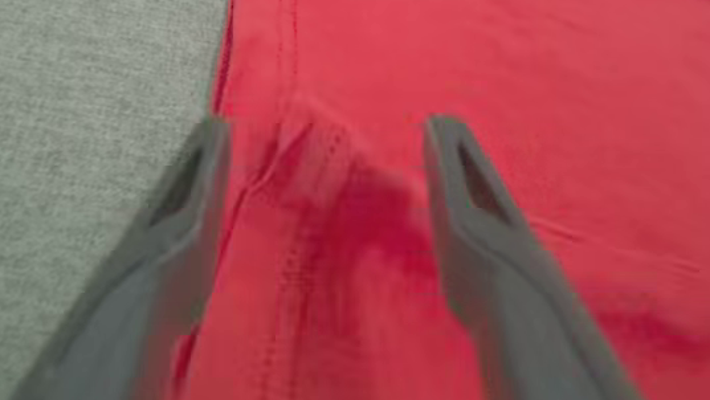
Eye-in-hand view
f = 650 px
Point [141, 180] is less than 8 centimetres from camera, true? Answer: no
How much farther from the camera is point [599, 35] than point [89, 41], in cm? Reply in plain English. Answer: Approximately 9.1 centimetres.
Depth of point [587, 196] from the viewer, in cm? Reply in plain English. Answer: Point [587, 196] sits about 18.8 centimetres away.
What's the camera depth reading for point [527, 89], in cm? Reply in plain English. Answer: About 20.7 centimetres from the camera.
